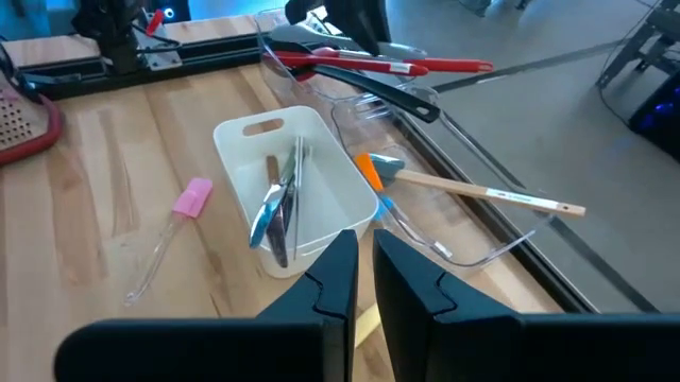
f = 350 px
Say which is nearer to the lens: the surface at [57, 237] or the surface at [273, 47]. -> The surface at [57, 237].
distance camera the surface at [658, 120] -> 2.065 m.
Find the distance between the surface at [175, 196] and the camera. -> 0.444 m.
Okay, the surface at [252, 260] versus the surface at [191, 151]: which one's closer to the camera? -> The surface at [252, 260].
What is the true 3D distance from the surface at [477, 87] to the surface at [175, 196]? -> 2.238 m.
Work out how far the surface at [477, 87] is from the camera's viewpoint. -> 2.262 m.
